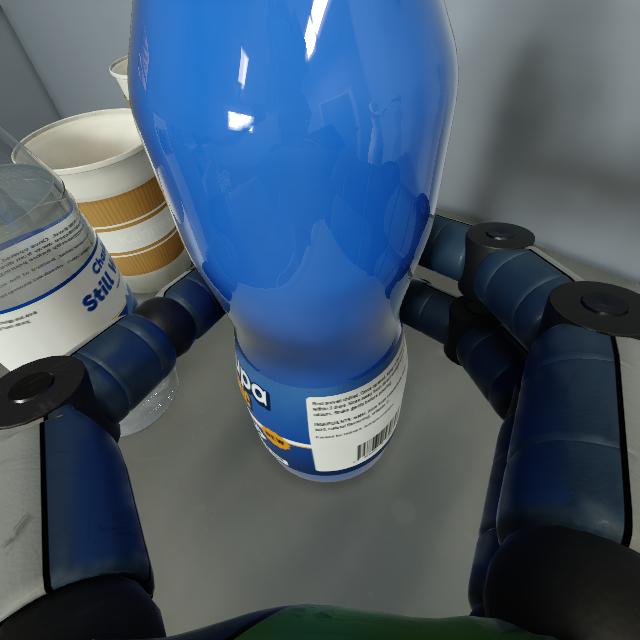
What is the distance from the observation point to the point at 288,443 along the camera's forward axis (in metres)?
0.140

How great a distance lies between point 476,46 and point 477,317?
0.833ft

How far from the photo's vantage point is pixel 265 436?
151 mm

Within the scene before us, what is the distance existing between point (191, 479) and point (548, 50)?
33.3cm

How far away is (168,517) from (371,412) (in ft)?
0.446

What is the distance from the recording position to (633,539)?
0.039 meters

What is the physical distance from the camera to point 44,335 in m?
0.156

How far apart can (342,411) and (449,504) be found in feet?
0.359

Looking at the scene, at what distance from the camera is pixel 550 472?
0.046 metres

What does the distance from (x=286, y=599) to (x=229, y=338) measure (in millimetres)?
159

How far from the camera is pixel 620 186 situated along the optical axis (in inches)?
10.08

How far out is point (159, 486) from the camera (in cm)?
20.7

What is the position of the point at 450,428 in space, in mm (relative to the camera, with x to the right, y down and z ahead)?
(74, 61, 217)

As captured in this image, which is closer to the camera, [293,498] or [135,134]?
[293,498]

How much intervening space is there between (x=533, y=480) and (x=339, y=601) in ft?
0.530

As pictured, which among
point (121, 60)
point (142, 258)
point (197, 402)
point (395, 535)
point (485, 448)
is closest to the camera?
point (395, 535)

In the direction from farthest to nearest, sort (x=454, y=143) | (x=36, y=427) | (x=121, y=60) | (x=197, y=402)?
1. (x=121, y=60)
2. (x=454, y=143)
3. (x=197, y=402)
4. (x=36, y=427)

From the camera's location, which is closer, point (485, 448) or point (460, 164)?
point (485, 448)

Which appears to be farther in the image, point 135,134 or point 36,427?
point 135,134

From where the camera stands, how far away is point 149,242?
274 mm

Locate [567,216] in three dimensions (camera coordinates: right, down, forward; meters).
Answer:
(0.187, -0.078, 0.290)

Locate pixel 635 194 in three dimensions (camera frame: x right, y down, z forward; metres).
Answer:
(0.208, -0.083, 0.253)

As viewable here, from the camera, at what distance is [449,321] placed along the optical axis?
0.113m
